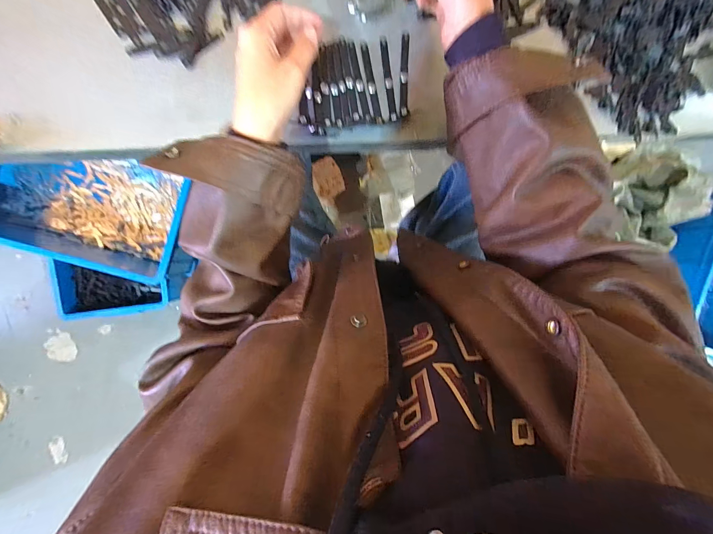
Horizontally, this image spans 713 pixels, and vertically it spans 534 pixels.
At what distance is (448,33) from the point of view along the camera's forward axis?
284 mm

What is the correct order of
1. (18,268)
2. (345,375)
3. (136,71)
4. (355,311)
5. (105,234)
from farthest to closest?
1. (18,268)
2. (105,234)
3. (136,71)
4. (355,311)
5. (345,375)

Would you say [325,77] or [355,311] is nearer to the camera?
[355,311]

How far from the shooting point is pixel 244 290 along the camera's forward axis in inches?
11.04

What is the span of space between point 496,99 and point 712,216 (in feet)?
4.52

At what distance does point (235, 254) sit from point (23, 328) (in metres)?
1.39

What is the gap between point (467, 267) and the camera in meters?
0.28

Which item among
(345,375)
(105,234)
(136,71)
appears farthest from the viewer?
(105,234)

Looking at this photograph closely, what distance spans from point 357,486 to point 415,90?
0.37m

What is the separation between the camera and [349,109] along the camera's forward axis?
34.4 centimetres

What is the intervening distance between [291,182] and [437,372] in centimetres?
19.0

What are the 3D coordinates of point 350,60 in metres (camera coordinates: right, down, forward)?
(-0.007, -0.225, 0.343)

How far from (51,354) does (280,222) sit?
132.6 cm

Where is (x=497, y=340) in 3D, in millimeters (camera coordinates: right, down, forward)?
(90, 47, 202)

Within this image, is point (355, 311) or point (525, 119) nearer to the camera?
point (355, 311)

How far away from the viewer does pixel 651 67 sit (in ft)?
1.21

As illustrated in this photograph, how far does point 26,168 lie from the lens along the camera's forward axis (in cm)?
89.2

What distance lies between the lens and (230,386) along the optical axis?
0.629 feet

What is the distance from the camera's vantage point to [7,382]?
1.08m

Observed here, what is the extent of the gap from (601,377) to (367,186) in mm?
951

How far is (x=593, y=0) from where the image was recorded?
0.36 metres

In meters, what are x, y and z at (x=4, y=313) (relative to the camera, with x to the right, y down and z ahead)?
(-1.224, 0.161, 1.093)

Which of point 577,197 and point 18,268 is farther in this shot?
point 18,268
